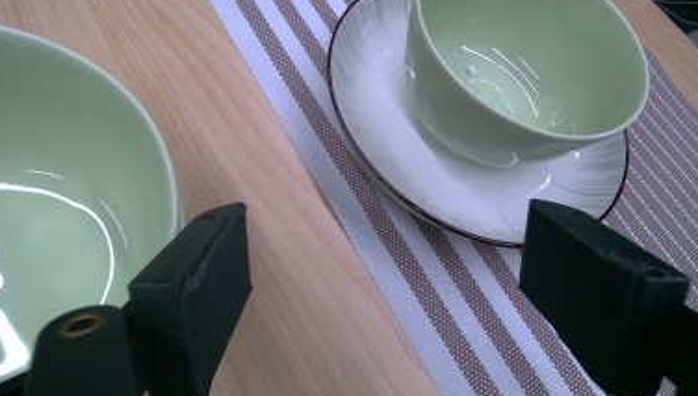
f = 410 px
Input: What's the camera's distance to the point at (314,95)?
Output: Approximately 0.237 meters
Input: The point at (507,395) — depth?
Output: Approximately 0.194 meters
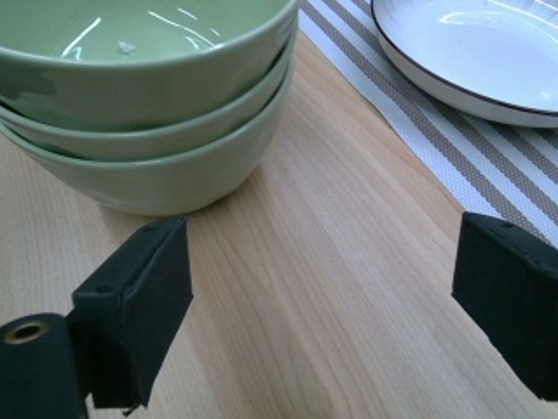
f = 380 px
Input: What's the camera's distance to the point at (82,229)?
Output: Approximately 0.184 meters
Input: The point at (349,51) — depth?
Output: Approximately 0.272 meters
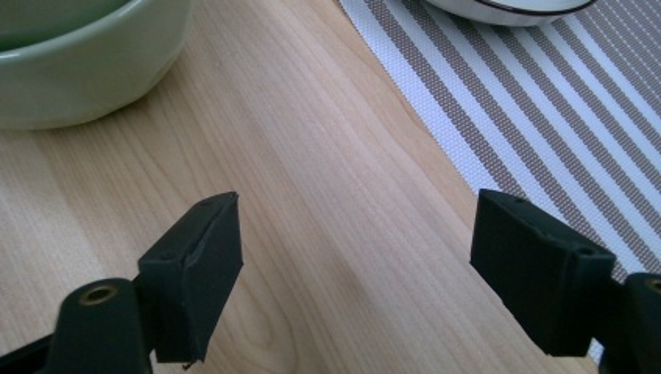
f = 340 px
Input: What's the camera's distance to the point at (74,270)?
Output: Approximately 0.116 meters
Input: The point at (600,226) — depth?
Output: Approximately 0.175 meters
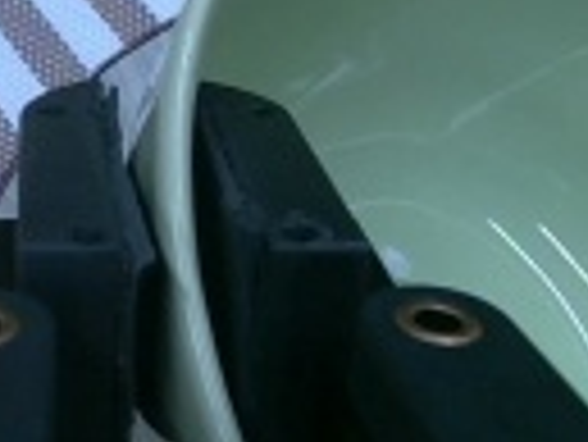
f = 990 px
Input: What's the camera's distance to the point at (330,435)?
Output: Approximately 0.079 meters
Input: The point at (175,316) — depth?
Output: Approximately 0.079 meters
